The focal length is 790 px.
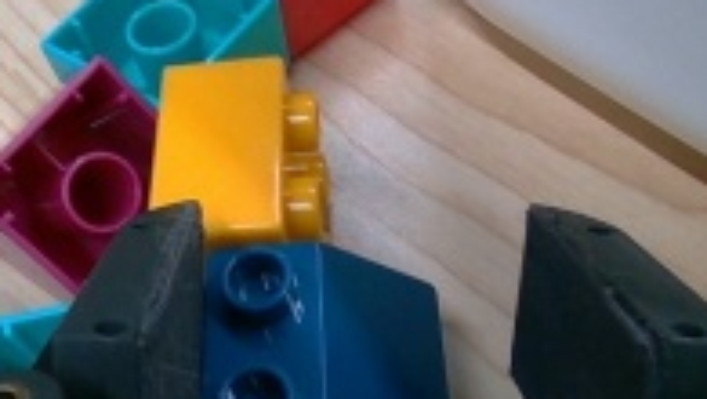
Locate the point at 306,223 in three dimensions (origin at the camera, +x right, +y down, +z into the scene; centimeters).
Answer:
(-0.7, 0.3, 11.2)

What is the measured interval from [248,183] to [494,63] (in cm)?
6.9

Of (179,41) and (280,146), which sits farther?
(179,41)

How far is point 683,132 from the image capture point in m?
0.132

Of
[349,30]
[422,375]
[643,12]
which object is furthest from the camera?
[349,30]

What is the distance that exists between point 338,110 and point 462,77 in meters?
0.025

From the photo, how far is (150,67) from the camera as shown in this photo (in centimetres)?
14.0

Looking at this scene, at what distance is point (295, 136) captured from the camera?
0.396 ft

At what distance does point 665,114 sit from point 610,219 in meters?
0.019

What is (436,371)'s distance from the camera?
98 millimetres

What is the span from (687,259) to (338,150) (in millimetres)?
63

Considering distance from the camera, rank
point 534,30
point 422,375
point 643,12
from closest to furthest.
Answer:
point 422,375
point 643,12
point 534,30

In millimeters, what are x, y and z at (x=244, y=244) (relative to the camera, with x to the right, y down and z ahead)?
(-14, 6, 102)

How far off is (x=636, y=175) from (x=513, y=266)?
29mm

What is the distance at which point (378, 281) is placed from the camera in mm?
98

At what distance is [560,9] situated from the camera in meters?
0.134

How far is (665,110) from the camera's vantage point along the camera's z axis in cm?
13.1

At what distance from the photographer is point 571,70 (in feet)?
0.473

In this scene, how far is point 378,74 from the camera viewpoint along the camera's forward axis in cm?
16.0

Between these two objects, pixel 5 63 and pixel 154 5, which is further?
pixel 5 63

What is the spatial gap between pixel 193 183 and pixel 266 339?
3.1 centimetres

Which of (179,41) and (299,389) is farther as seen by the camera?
(179,41)

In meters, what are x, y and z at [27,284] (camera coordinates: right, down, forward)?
(-0.060, 0.016, 0.139)
